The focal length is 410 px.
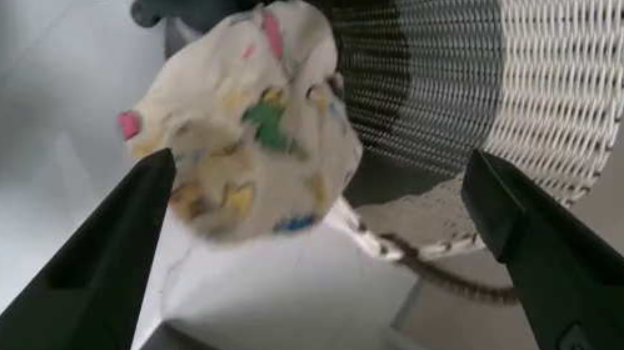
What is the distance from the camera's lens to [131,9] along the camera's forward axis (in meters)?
0.548

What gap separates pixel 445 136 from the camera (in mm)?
603

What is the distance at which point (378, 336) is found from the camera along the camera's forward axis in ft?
3.416

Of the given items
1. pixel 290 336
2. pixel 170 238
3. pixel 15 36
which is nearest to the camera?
pixel 15 36

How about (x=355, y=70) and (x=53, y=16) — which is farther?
(x=355, y=70)

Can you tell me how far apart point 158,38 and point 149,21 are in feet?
0.095

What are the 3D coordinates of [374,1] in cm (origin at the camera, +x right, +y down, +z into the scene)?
(9.1, -25.5, 59.3)

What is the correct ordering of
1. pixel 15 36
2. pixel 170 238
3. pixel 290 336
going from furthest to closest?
pixel 290 336 > pixel 170 238 > pixel 15 36

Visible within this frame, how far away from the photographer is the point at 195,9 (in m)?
0.193

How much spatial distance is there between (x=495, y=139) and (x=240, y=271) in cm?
49.0

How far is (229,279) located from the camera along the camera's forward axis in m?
0.745

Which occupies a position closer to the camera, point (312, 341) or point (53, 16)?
point (53, 16)

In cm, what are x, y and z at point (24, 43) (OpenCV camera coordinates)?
(-37.1, -17.0, 49.1)

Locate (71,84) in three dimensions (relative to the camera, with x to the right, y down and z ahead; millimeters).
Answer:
(-331, -125, 531)

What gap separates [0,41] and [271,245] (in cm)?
53.2

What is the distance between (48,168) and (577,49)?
2.266ft

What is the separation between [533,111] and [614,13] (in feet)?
0.468

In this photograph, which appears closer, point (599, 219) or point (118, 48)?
point (118, 48)

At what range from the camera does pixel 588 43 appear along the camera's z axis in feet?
1.494

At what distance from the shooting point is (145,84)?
0.585 metres

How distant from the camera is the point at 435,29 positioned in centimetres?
57.2

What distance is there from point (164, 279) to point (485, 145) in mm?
546

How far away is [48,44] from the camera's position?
506 mm
